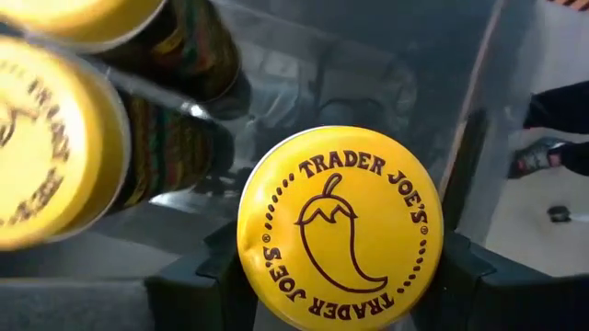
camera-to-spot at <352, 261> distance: 6.6 centimetres
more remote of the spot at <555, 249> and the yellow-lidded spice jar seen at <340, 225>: the spot at <555, 249>
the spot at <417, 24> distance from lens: 18.5 centimetres
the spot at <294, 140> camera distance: 7.0 centimetres
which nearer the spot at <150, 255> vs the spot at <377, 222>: the spot at <377, 222>
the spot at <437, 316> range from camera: 7.2 centimetres
